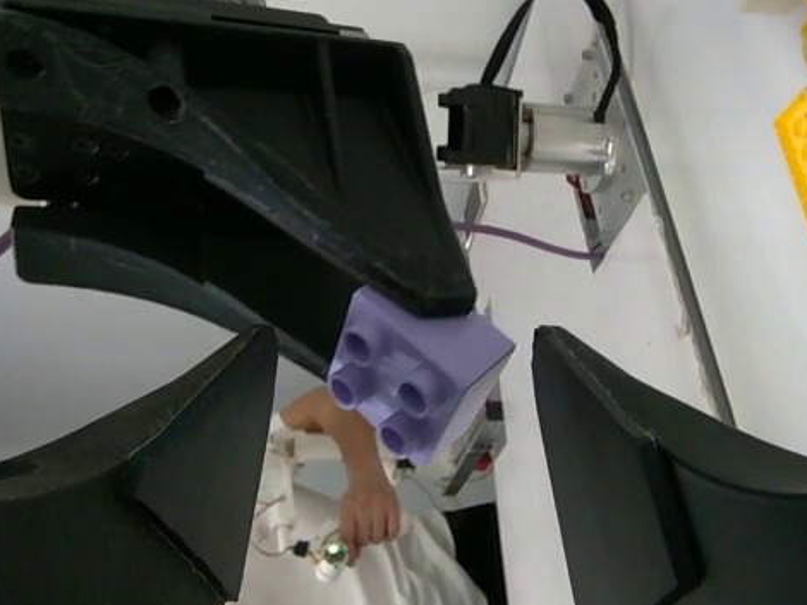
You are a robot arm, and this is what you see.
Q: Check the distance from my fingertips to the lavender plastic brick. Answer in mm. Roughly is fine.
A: Approx. 15 mm.
